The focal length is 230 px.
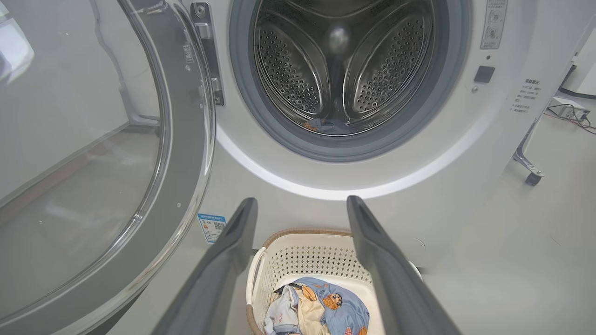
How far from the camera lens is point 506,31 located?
274 millimetres

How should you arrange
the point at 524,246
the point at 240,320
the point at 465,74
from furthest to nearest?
the point at 524,246
the point at 240,320
the point at 465,74

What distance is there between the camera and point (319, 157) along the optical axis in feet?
1.389

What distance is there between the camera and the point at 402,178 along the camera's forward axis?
41.4 centimetres

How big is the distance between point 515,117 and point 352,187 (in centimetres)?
26.4

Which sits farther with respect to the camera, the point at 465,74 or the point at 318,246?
the point at 318,246

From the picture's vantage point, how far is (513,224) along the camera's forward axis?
71.7cm

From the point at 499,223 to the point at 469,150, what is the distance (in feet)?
1.891

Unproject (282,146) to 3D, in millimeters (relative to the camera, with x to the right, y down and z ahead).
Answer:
(-27, -25, 424)

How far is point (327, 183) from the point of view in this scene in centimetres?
45.0

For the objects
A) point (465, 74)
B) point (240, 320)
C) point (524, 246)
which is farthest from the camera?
point (524, 246)

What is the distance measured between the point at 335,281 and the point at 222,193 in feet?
1.011

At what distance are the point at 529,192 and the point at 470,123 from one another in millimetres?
865

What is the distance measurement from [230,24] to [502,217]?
3.133 ft

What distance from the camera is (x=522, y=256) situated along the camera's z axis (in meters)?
0.618

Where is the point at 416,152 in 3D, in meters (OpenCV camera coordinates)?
(0.204, -0.014, 0.391)

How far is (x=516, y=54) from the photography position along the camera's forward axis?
282 millimetres

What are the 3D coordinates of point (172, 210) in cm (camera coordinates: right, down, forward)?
(-13.0, 5.2, 23.5)

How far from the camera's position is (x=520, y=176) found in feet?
3.160

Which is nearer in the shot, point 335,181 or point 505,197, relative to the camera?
point 335,181

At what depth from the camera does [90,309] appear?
0.519ft

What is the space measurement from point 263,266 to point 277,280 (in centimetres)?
8.6
